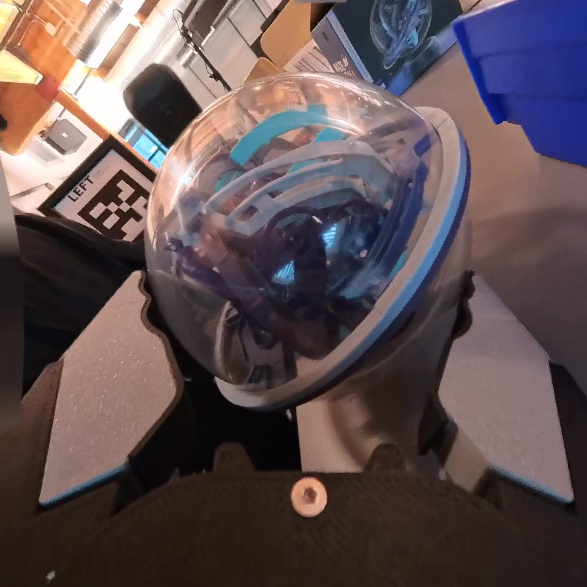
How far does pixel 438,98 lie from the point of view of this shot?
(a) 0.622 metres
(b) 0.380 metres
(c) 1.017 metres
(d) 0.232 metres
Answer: (b) 0.380 metres
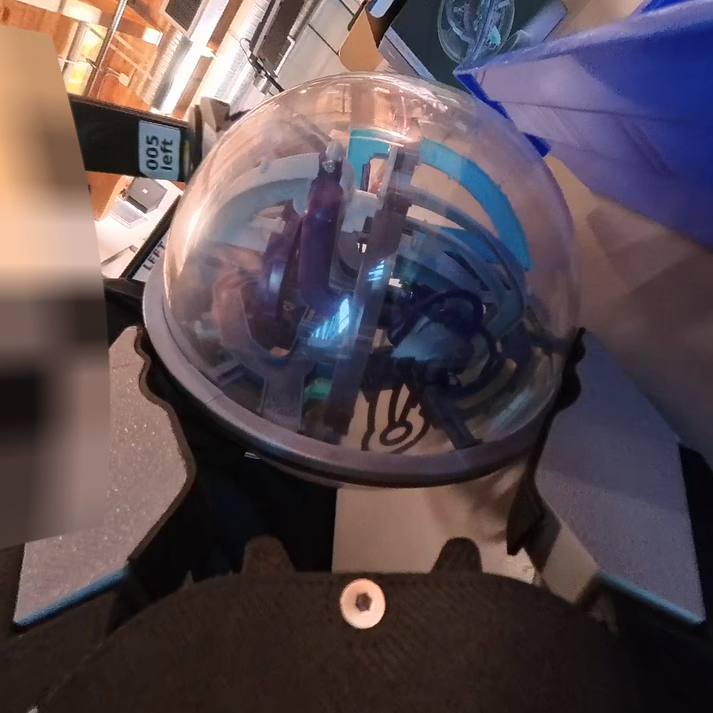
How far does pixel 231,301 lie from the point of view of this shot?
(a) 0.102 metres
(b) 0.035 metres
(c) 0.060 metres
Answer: (a) 0.102 metres
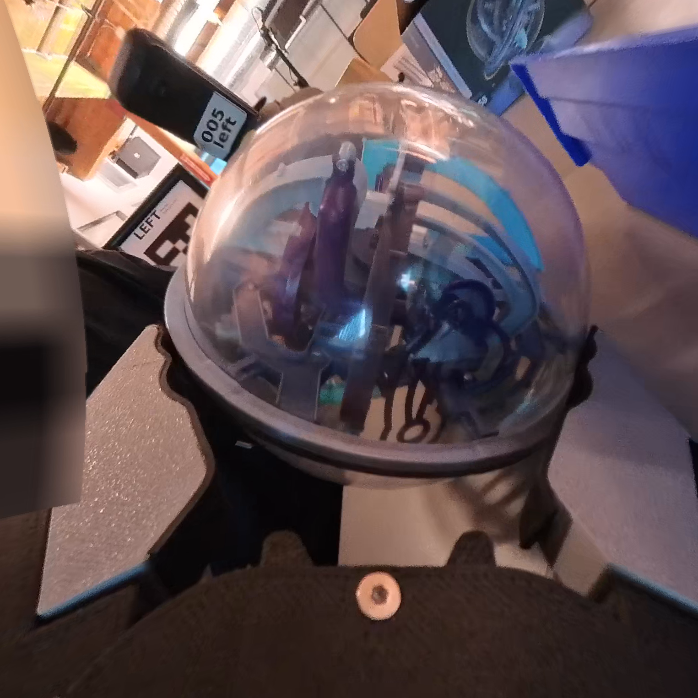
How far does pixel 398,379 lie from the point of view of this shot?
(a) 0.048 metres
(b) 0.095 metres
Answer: (b) 0.095 metres
